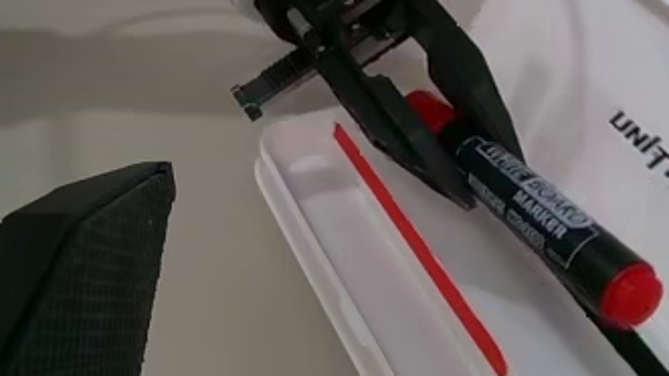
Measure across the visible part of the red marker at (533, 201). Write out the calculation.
Actual size ≈ 1.8 cm
Endpoints: (511, 229), (548, 184)
Size in pixels = √((548 - 511)² + (229 - 184)²) = 58 px
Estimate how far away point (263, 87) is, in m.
0.286
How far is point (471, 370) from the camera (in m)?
0.260
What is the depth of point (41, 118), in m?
0.331
